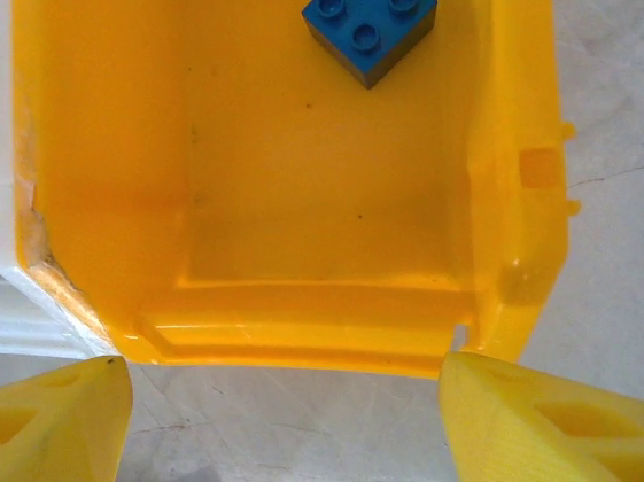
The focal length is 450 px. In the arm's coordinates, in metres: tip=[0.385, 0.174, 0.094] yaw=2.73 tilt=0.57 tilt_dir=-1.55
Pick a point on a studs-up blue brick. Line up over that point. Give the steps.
Studs-up blue brick: at (371, 14)
Where the gripper would land: (315, 339)
Offset right in the picture ≈ 0.016 m
Offset up in the picture ≈ 0.100 m
Picture right, in the arm's axes = (cos(yaw), sin(yaw)) = (cos(2.73), sin(2.73)) = (-0.916, 0.400)
Picture up, in the arm's axes = (-sin(yaw), cos(yaw)) = (-0.400, -0.916)
Move = offset right * picture right + offset up * picture up = 0.016 * (-0.916, 0.400) + 0.100 * (-0.400, -0.916) = (-0.055, -0.085) m
Goal = tip + move = (0.385, 0.174) + (-0.055, -0.085) = (0.330, 0.089) m
Length of the move = sqrt((-0.055)^2 + (-0.085)^2) = 0.101 m
Lined up already (within 0.02 m)? 0.101 >= 0.02, so no
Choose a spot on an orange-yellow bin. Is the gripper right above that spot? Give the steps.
Orange-yellow bin: at (241, 205)
Where the gripper would land: (315, 339)
Offset right in the picture ≈ -0.035 m
Offset up in the picture ≈ 0.040 m
Picture right, in the arm's axes = (cos(yaw), sin(yaw)) = (cos(2.73), sin(2.73)) = (-0.916, 0.400)
Picture up, in the arm's axes = (-sin(yaw), cos(yaw)) = (-0.400, -0.916)
Move = offset right * picture right + offset up * picture up = -0.035 * (-0.916, 0.400) + 0.040 * (-0.400, -0.916) = (0.016, -0.051) m
Goal = tip + move = (0.385, 0.174) + (0.016, -0.051) = (0.401, 0.123) m
Length of the move = sqrt(0.016^2 + (-0.051)^2) = 0.053 m
Lined up (within 0.02 m)? 0.053 >= 0.02, so no
